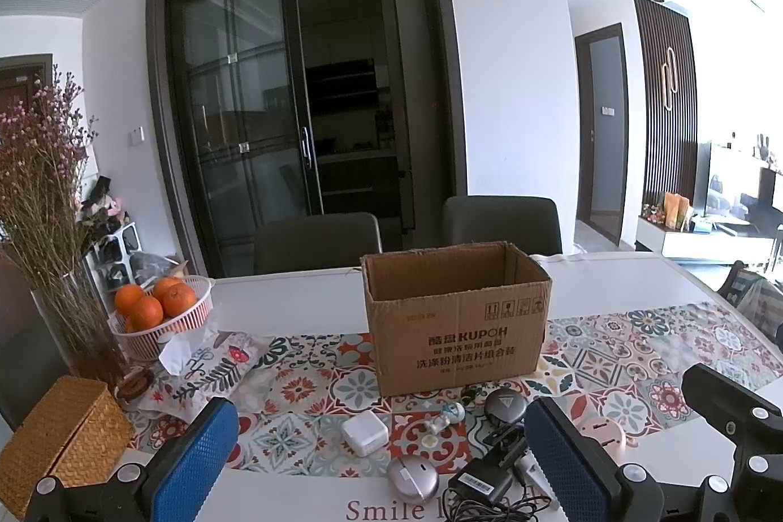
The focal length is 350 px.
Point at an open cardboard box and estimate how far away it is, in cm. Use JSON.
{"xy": [455, 331], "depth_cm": 41.9}
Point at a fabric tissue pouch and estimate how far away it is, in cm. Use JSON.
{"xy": [215, 363], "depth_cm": 47.3}
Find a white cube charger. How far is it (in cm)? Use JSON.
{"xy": [364, 434], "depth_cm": 38.0}
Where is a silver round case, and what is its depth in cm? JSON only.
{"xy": [413, 478], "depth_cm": 32.2}
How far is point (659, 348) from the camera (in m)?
0.46
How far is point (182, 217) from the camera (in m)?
1.68
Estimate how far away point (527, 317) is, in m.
0.42
